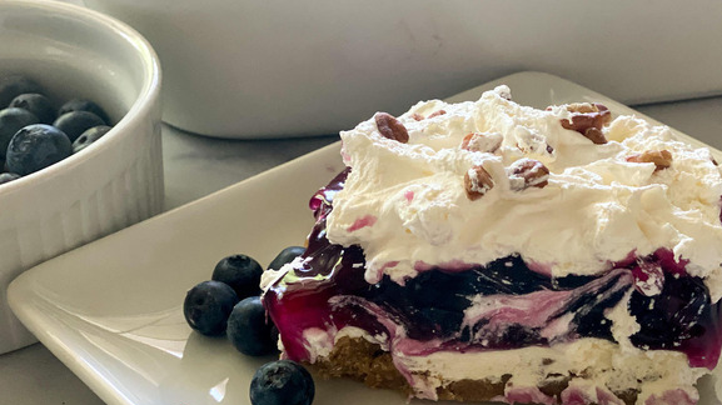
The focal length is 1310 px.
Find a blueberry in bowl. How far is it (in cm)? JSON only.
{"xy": [36, 149], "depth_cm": 27.2}
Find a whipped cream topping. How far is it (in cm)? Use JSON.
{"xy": [518, 210], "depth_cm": 24.5}
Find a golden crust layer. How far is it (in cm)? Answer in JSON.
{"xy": [388, 375], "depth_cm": 25.9}
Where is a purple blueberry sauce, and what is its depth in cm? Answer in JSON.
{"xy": [497, 300], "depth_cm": 25.1}
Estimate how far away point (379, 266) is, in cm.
24.7
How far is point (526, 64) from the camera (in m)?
0.34
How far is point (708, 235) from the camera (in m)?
0.25
